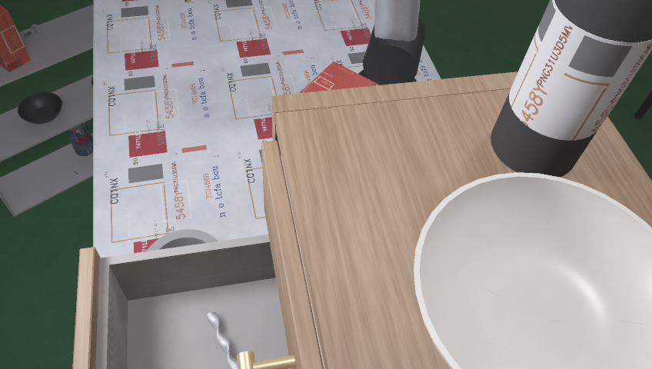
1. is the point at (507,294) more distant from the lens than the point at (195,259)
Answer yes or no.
No.
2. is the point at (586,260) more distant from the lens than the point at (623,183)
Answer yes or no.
No.
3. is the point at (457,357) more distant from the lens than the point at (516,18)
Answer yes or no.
No.
